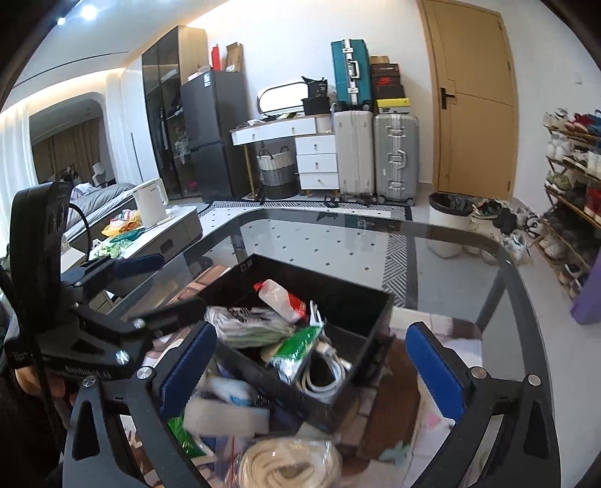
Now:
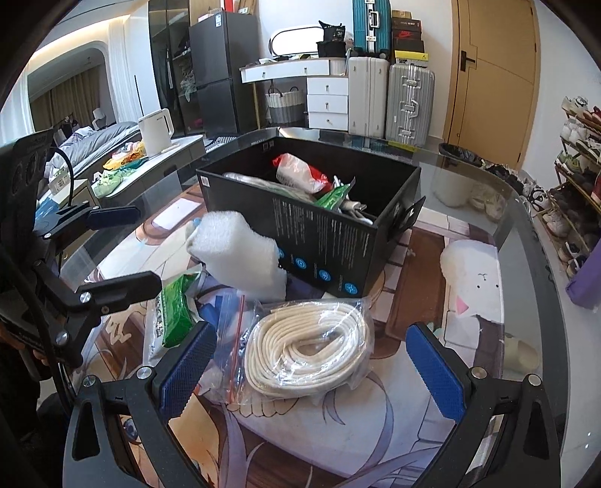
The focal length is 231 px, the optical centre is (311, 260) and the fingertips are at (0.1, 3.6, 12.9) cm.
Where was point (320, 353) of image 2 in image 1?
[298, 478]
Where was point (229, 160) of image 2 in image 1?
[210, 290]
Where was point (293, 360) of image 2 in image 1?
[276, 482]
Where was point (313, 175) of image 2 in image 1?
[292, 304]
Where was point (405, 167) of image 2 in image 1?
[379, 294]
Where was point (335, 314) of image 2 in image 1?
[308, 450]
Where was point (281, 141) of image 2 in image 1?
[260, 261]
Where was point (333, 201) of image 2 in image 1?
[306, 348]
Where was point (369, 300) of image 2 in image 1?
[339, 433]
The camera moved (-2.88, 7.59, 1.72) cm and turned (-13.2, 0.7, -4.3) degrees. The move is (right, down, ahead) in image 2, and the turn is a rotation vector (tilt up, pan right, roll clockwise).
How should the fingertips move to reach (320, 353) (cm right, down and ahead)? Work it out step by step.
Same point in image 1: (298, 478)
Lens distortion: too large to triangulate
Depth by eye ≈ 12.7 cm
Right of the camera ≈ 0.5 cm
Down from the camera ≈ 5.5 cm
From the fingertips = (right, down, depth) - fingertips = (0.5, 5.5, 12.7) - (0.1, 3.6, 12.9) = (0.4, 1.9, -0.2) cm
Between the fingers? maybe
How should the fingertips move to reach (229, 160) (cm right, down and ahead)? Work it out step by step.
Same point in image 1: (210, 290)
Lens distortion: too large to triangulate
Depth by eye ≈ 21.3 cm
Right of the camera ≈ -8.6 cm
Down from the camera ≈ -10.3 cm
From the fingertips = (right, down, depth) - fingertips = (-8.6, -10.3, 21.3) - (0.1, 3.6, 12.9) = (-8.7, -13.9, 8.4) cm
Between the fingers? no
